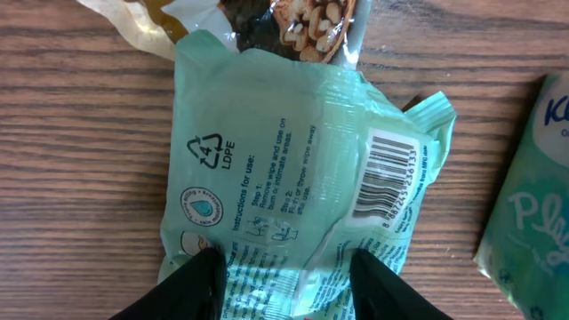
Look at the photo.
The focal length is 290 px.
> What is the current distance between the fingertips and the mint-green wipes packet seen at 267,169? Roughly is fine. Spell it out.
Thirty-seven millimetres.
